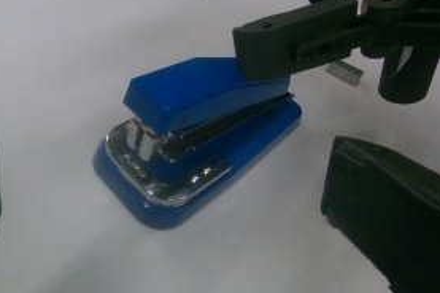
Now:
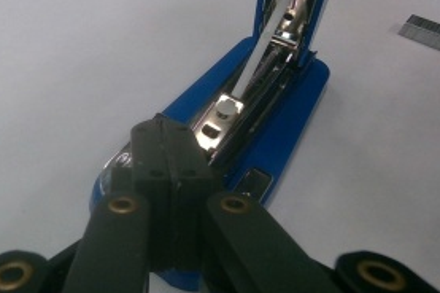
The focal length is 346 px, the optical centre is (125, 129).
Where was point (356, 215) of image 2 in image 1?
[285, 184]
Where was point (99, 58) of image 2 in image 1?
[100, 63]
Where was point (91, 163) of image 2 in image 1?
[93, 135]
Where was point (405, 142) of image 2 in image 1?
[323, 142]
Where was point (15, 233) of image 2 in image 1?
[34, 176]
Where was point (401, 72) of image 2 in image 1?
[325, 97]
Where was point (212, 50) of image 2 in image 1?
hidden
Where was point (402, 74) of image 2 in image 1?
[326, 98]
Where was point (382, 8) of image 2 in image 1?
hidden
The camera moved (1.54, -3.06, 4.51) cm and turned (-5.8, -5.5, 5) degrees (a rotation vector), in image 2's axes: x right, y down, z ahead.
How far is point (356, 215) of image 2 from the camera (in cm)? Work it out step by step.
Same point in image 1: (285, 184)
Lens distortion: small
Corrected for the turn = (285, 184) rotated by (5.8, 5.5, -5) degrees = (328, 134)
Disparity in y = 134 − 215 = -81 px
Pixels from centre = 134 − 129 = 5 px
Depth = (focal length × move down − pixels from centre × move ahead) / disparity = (346 × (-3.06) − 5 × 4.51) / (-81) = (-1058.76 − 22.55) / (-81) = -1081.31 / (-81) = 13.3 cm
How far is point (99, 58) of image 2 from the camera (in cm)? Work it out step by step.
Same point in image 1: (100, 63)
Lens distortion: small
Corrected for the turn = (100, 63) rotated by (5.8, 5.5, -5) degrees = (126, 27)
Disparity in y = 27 − 58 = -31 px
Pixels from centre = 27 − 129 = -102 px
Depth = (focal length × move down − pixels from centre × move ahead) / disparity = (346 × (-3.06) − (-102) × 4.51) / (-31) = (-1058.76 − (-460.02)) / (-31) = -598.74 / (-31) = 19.3 cm
